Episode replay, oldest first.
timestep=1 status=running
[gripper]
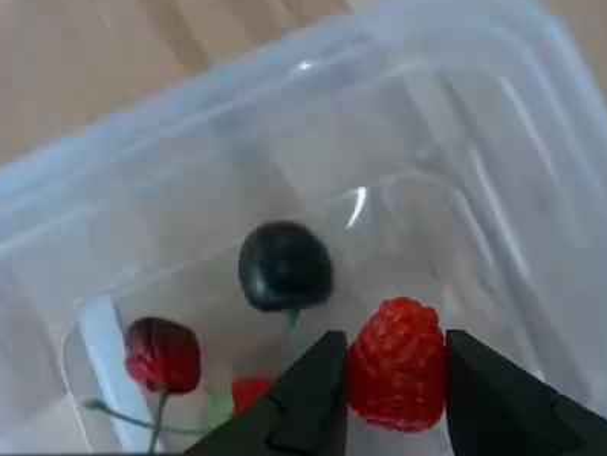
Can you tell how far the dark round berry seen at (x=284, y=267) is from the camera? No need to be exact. 133 mm.
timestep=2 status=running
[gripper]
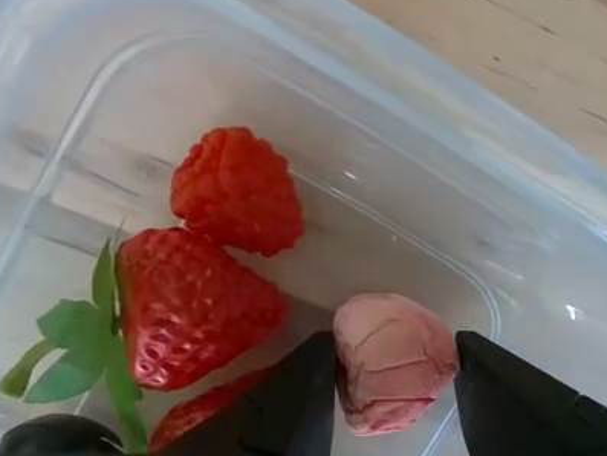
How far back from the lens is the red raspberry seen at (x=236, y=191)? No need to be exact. 99 mm.
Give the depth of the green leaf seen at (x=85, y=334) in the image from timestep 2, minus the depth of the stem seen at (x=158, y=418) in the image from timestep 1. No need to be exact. -29 mm.
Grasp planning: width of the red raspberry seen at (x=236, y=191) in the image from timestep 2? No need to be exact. 28 mm.
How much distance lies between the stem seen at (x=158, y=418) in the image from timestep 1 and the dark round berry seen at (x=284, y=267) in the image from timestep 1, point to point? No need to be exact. 61 mm.
